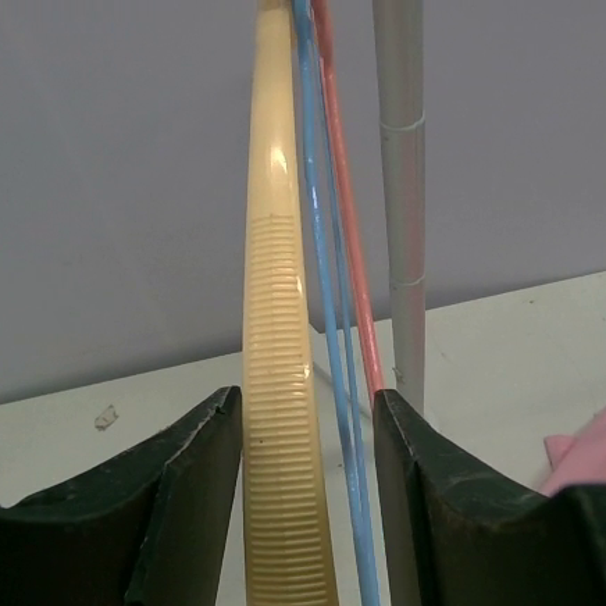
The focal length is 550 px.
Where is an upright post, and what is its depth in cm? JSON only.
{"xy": [402, 209], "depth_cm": 28.4}
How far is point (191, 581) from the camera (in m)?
0.10
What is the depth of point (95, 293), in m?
0.55
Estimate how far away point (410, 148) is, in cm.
25.4
